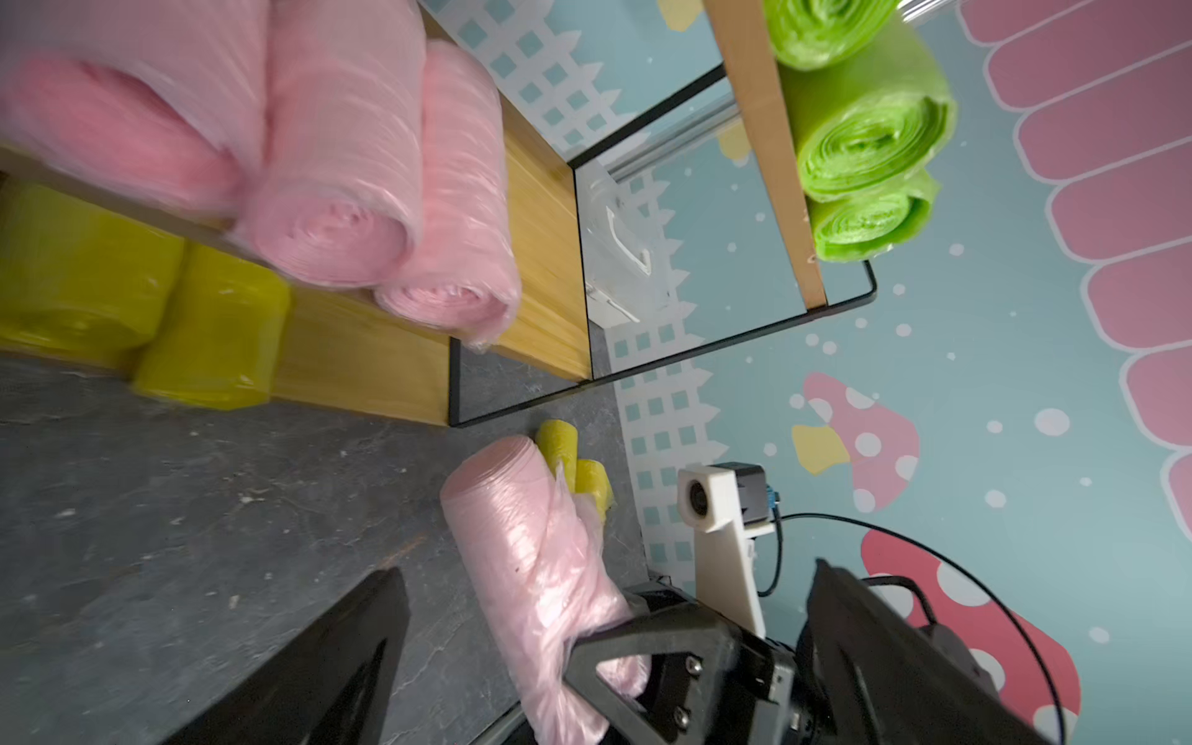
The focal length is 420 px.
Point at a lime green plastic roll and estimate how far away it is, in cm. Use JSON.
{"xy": [821, 32], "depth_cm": 13.8}
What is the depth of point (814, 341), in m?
0.64
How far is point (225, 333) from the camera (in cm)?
23.3
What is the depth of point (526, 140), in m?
0.33
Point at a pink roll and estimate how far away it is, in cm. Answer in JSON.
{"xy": [457, 285], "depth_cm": 17.0}
